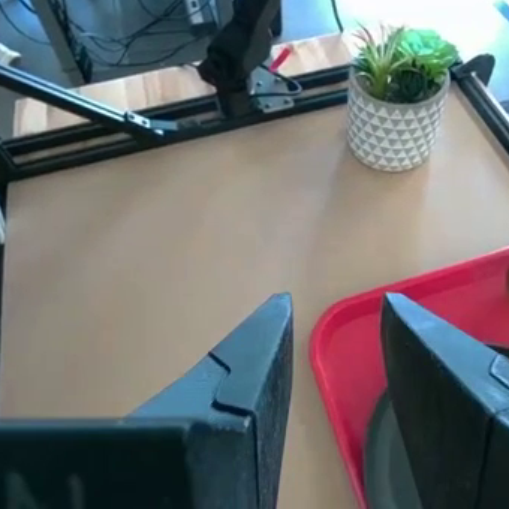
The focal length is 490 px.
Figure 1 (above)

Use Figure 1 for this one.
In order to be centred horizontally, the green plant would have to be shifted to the left.
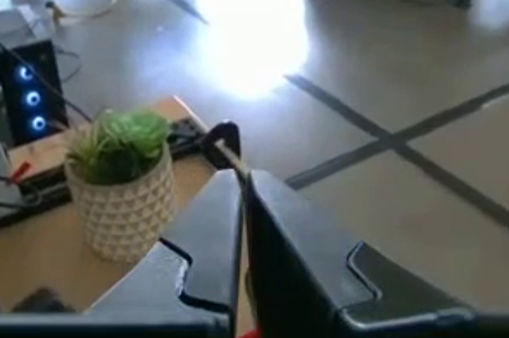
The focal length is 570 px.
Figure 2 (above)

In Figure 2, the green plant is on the left.
